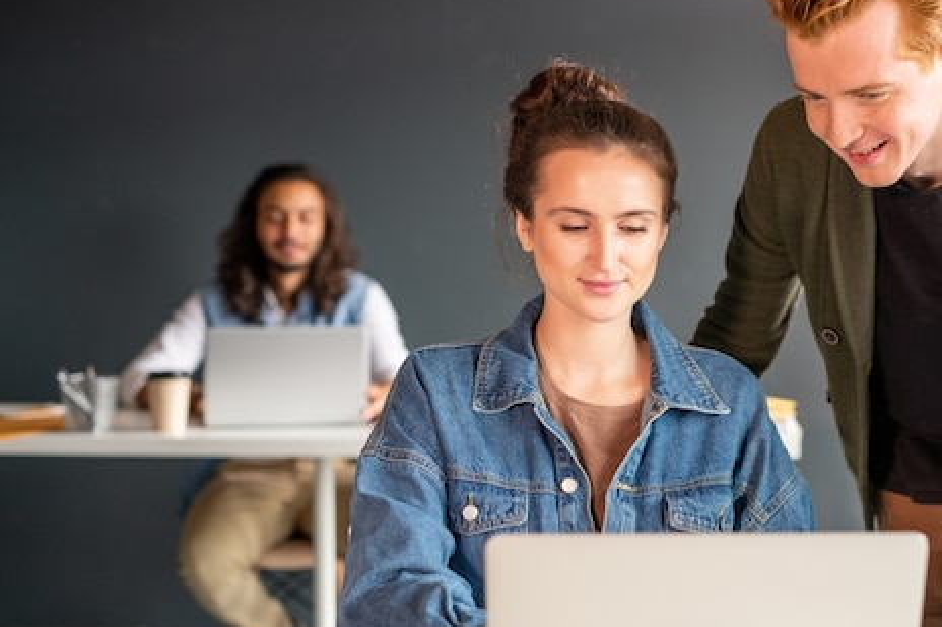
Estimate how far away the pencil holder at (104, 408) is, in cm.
335.0
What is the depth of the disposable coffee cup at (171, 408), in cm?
330.1
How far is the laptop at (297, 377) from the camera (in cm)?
335.0
